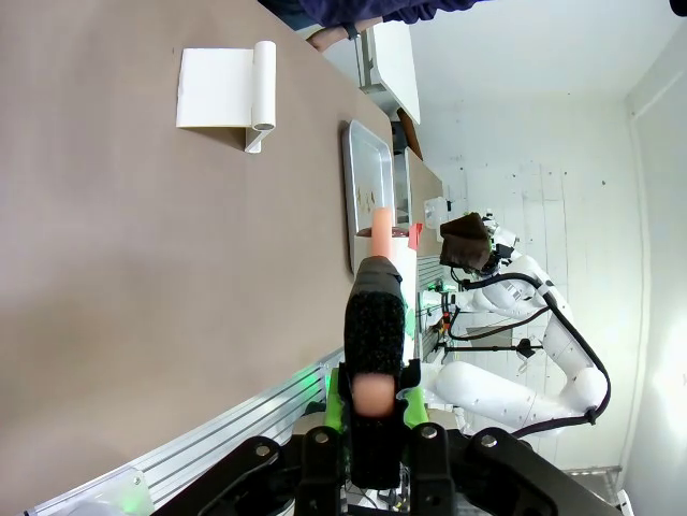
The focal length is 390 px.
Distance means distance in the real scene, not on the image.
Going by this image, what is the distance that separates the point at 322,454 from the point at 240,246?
1.390 feet

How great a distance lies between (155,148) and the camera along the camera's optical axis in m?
0.358

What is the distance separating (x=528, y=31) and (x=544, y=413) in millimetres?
2561

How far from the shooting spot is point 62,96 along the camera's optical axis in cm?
25.0

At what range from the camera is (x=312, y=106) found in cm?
68.7

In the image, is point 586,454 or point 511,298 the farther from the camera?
point 586,454

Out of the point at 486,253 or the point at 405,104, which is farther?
the point at 405,104

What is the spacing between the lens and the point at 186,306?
0.396 m

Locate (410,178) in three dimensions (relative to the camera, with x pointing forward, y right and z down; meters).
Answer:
(2.188, 0.386, -0.486)

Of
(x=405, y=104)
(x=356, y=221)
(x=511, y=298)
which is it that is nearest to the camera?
(x=356, y=221)

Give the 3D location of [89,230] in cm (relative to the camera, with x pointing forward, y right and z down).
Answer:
(28.8, -22.1, -2.8)

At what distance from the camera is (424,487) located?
79mm

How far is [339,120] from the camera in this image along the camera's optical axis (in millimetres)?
798

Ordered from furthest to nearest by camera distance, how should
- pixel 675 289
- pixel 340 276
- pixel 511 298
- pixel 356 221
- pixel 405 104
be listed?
pixel 675 289, pixel 405 104, pixel 511 298, pixel 356 221, pixel 340 276

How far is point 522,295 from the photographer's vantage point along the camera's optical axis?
106.7 centimetres

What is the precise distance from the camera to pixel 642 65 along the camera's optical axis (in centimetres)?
214.0

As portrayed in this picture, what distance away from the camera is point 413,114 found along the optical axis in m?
1.542

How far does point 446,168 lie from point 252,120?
3.505m

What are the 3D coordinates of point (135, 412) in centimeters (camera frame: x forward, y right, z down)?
(31.9, -20.1, 14.4)

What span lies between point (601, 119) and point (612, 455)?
3.389m

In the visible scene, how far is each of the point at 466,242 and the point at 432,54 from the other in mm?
2483

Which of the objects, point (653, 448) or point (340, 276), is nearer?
point (340, 276)

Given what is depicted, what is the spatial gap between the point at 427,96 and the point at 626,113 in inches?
78.54
